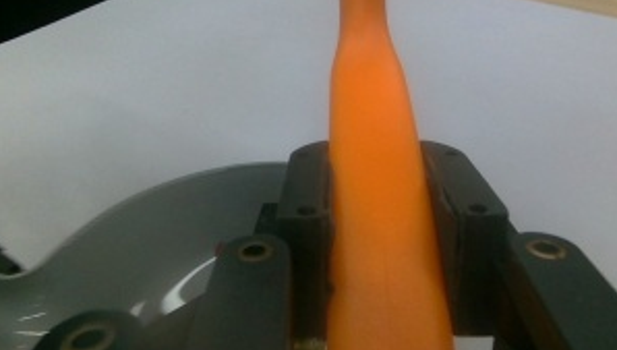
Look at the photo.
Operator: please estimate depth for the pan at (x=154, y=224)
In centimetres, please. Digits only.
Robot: 19.3
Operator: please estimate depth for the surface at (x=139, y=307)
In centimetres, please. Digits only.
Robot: 19.2
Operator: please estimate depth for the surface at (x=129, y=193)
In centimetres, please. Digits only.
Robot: 24.7
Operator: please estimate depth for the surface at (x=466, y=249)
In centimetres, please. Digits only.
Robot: 7.6
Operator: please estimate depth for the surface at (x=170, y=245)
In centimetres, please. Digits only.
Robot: 19.7
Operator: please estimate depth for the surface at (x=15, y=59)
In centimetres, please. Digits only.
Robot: 37.8
